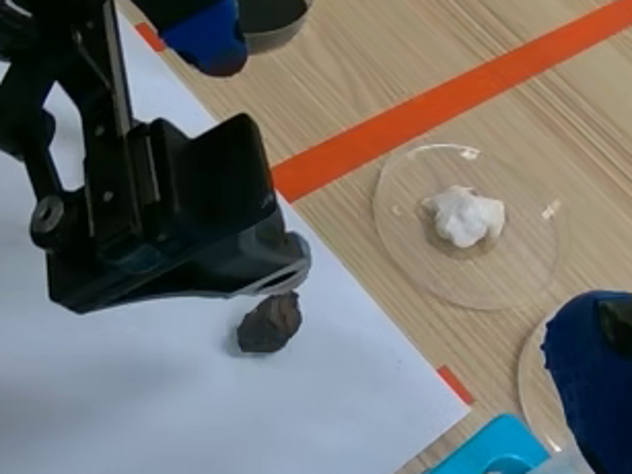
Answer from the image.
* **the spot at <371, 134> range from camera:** 39.4 cm.
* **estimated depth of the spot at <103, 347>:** 30.1 cm.
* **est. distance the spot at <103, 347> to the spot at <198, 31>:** 12.2 cm.
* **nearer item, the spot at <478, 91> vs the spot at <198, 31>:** The spot at <198, 31>.
